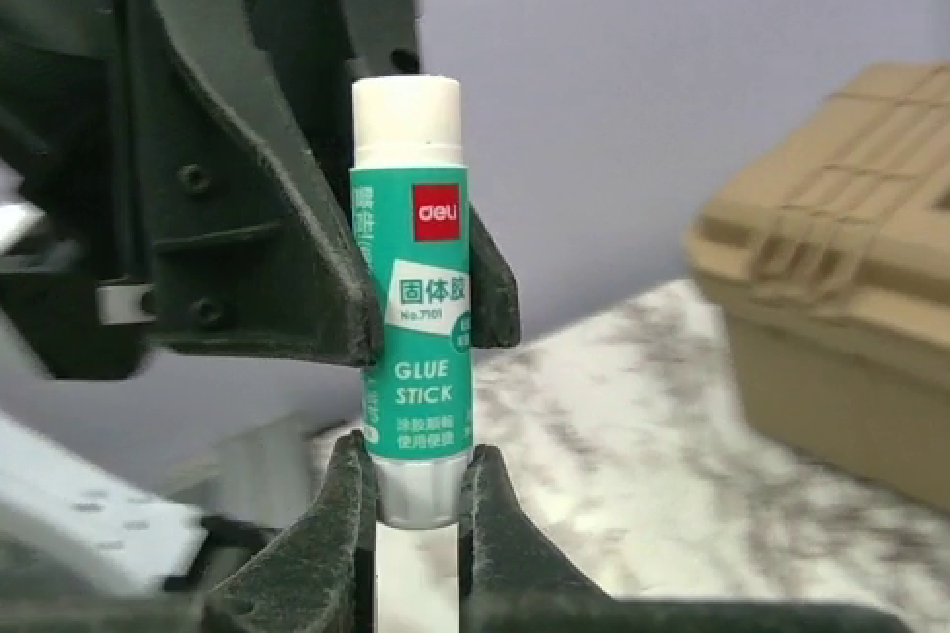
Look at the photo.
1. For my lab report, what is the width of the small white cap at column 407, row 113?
1.7 cm
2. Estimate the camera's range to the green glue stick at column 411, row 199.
11.9 cm
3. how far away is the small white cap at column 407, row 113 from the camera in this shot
11.8 cm
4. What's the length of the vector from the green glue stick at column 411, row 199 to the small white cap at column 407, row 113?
1.3 cm
